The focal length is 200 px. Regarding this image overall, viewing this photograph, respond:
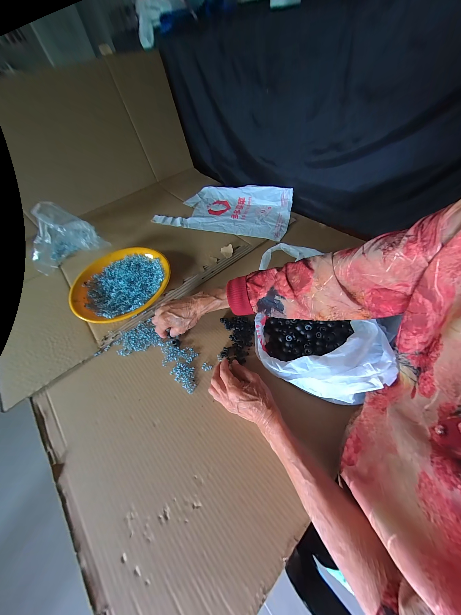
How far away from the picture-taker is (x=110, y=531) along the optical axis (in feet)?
0.90

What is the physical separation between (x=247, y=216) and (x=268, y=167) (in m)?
0.17

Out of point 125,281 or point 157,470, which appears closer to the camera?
point 157,470

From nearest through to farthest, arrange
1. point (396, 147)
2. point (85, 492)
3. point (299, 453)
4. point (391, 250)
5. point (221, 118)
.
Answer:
point (391, 250)
point (299, 453)
point (85, 492)
point (396, 147)
point (221, 118)

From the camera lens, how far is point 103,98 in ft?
2.14

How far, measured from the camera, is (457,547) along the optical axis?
13.9 cm

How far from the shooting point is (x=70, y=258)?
613 mm

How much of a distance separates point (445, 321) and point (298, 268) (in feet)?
0.58

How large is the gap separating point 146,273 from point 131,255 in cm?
8.9

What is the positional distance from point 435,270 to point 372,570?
0.991 ft

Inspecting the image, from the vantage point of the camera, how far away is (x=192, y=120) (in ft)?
2.58

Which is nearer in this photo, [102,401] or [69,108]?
[102,401]

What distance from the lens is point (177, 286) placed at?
1.709 ft

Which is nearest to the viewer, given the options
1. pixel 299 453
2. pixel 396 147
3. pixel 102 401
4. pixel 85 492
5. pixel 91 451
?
pixel 299 453

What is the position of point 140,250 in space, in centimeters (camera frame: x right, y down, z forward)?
(-25.7, -16.3, 56.1)

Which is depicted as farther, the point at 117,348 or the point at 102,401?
the point at 117,348

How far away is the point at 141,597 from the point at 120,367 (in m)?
0.31

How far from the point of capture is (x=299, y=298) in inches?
12.99

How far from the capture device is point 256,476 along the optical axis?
0.30m

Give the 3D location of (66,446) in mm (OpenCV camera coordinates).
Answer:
(-280, 239, 335)

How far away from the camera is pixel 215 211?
0.71 meters

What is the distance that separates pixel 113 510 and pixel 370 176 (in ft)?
2.75

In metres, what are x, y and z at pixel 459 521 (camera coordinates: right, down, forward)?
(0.164, 0.152, 0.139)
